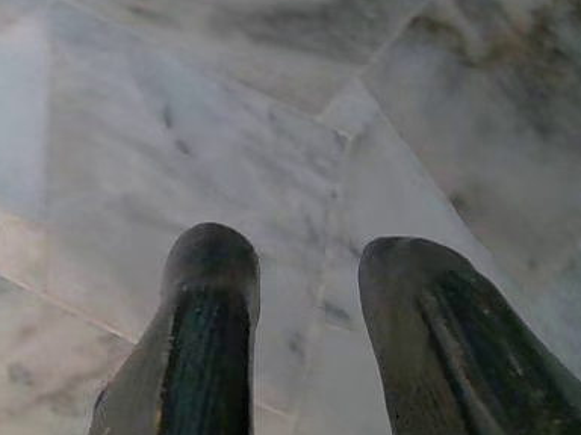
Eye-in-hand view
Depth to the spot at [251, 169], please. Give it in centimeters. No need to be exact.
69 centimeters
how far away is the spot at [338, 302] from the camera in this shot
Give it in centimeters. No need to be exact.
68 centimeters
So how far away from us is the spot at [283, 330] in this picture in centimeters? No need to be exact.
66 centimeters
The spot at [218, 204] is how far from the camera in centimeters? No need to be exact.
68 centimeters
